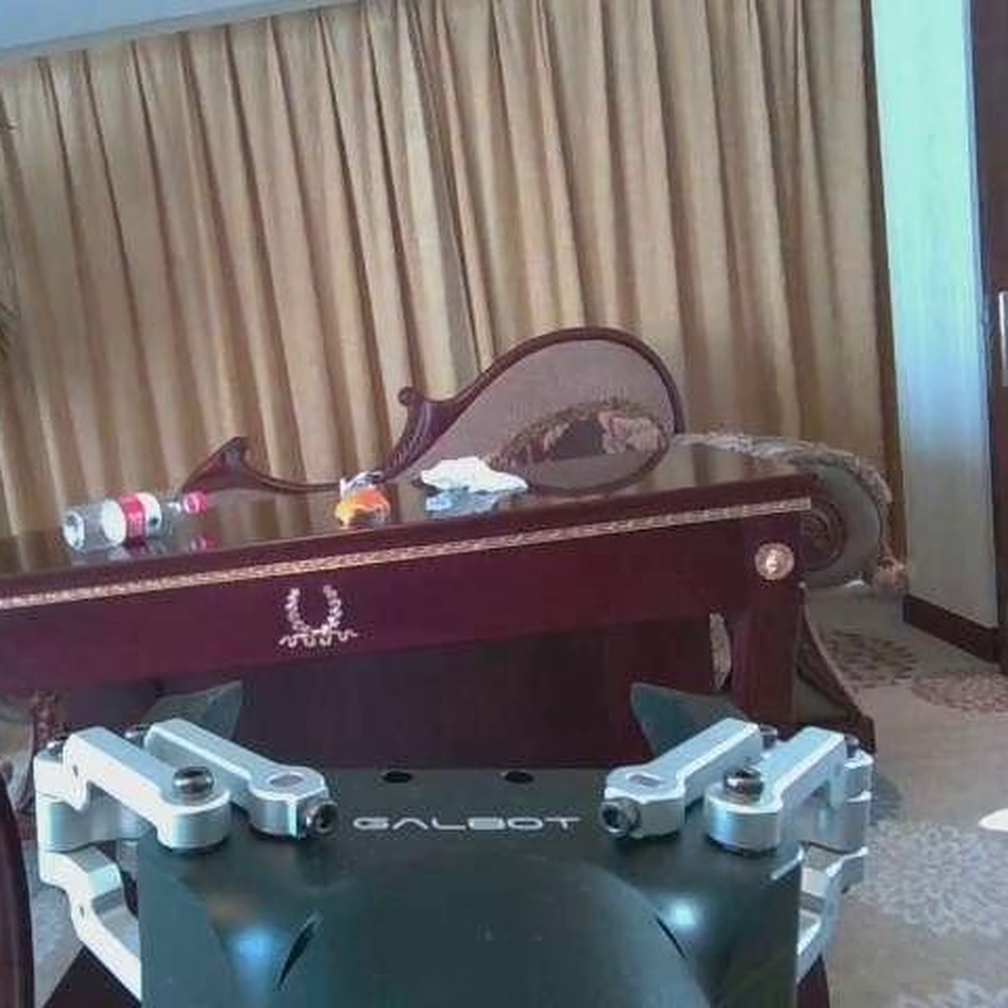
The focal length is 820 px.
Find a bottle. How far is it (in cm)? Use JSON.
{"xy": [129, 519], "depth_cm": 109.3}
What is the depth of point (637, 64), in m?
2.892
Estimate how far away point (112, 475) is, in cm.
319.0
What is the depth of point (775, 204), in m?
2.886
